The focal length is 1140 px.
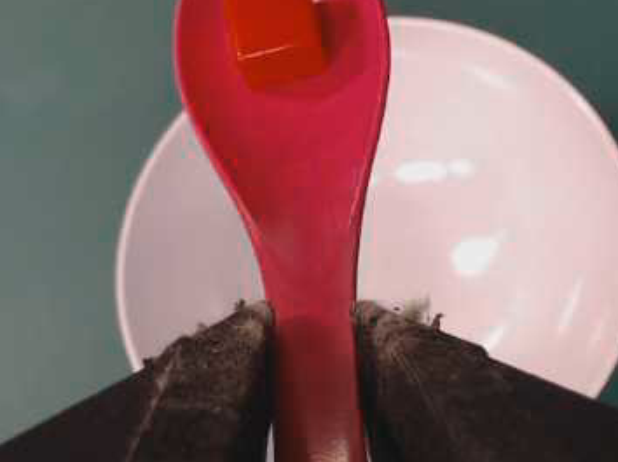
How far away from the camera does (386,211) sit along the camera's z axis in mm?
377

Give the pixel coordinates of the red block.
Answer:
(274, 27)

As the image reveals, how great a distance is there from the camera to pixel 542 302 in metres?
0.339

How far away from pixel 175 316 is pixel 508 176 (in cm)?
11.3

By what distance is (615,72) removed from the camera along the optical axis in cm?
39.6

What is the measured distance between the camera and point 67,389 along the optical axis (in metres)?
0.396

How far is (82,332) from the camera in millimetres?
403

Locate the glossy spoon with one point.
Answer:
(292,96)

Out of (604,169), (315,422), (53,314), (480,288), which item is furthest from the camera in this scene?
(53,314)

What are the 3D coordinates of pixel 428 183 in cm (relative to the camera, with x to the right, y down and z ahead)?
(3.9, -1.5, 37.5)

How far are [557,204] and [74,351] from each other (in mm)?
176

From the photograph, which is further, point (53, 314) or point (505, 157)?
point (53, 314)

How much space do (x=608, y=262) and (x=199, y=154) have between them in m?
0.127

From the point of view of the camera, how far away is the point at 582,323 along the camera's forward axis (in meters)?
0.315

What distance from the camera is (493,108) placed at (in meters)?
0.352

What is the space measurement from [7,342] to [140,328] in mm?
98

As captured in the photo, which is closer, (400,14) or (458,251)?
(458,251)

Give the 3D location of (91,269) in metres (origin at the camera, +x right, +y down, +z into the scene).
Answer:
(-0.079, 0.014, 0.411)

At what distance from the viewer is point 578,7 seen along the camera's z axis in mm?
407

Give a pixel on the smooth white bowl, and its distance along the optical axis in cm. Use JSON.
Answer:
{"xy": [528, 201], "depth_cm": 35.4}
